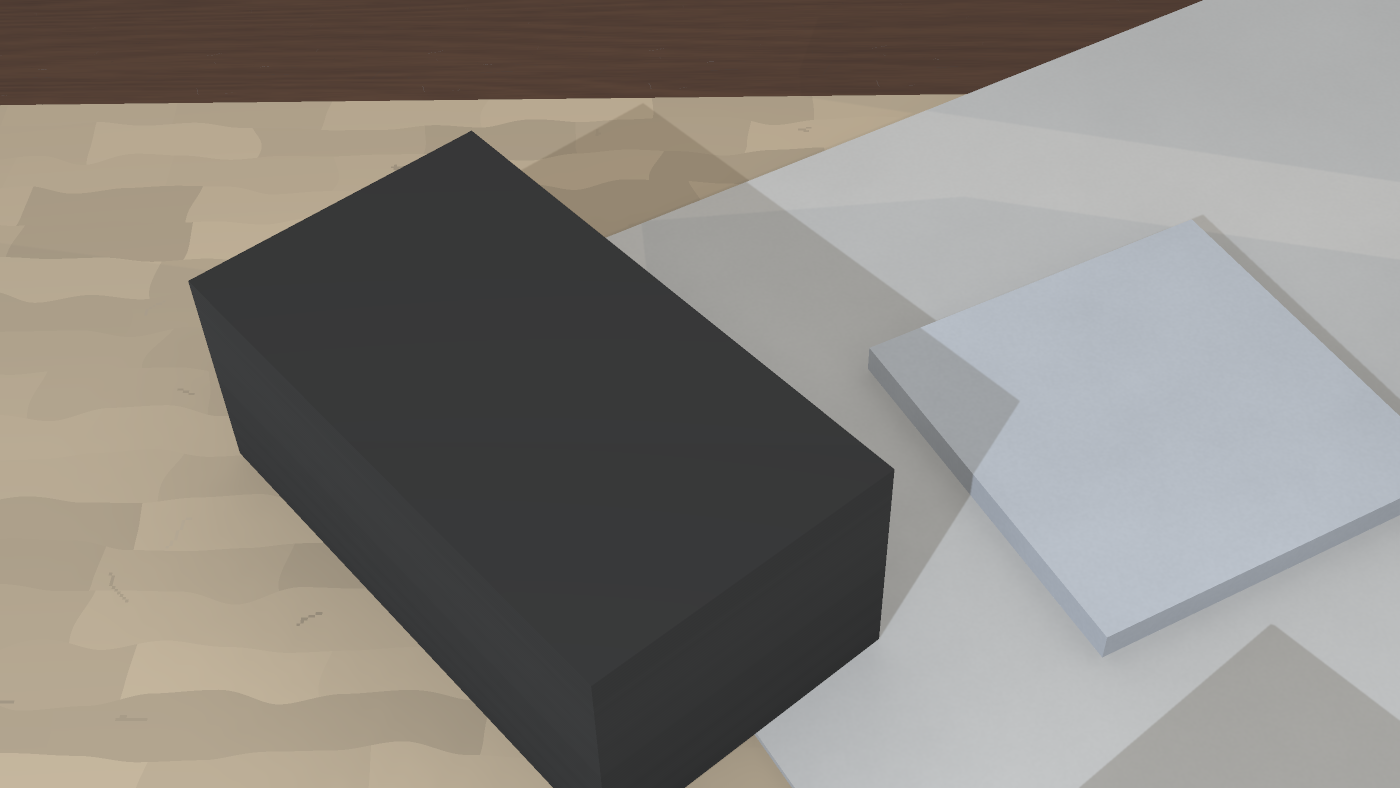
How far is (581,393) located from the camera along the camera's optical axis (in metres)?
0.30

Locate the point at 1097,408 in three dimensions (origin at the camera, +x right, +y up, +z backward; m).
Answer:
(0.074, -0.003, -0.347)

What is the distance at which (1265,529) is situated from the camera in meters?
0.33

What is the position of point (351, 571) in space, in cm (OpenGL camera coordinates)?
(-6.2, -3.1, -33.1)

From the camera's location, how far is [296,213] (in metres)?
0.40

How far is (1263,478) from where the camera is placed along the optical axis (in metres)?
0.34

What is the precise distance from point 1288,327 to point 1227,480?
0.140 ft

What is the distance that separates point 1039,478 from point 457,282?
0.358 ft

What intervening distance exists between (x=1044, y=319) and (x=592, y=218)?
0.321ft

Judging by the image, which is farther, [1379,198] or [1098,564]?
[1379,198]

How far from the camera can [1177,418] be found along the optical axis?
34.5 cm

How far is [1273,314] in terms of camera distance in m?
0.36

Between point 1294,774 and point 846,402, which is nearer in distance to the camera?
point 1294,774

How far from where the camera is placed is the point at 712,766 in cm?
30.3

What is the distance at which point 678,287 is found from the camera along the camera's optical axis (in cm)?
37.9

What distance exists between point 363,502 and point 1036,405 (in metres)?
0.13

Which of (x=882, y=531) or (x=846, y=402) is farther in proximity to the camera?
(x=846, y=402)
